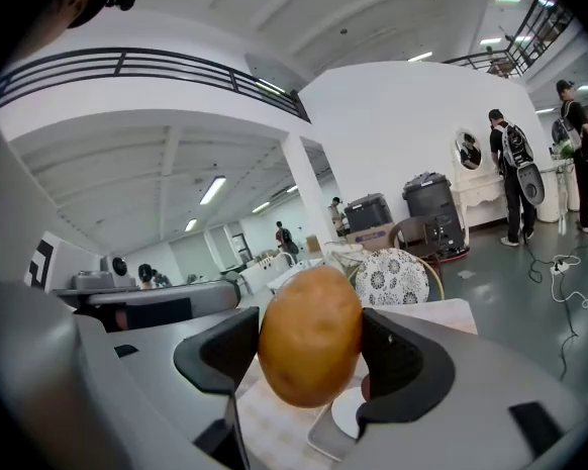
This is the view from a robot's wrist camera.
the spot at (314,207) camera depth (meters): 2.01
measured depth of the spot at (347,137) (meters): 2.20
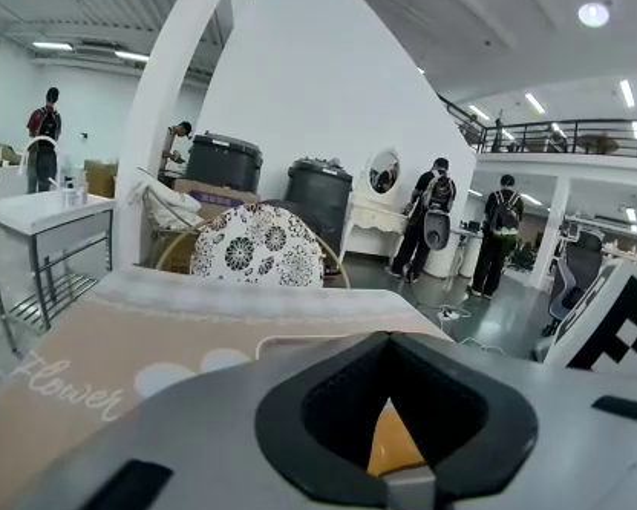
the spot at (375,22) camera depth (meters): 1.94
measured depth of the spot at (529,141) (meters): 3.44
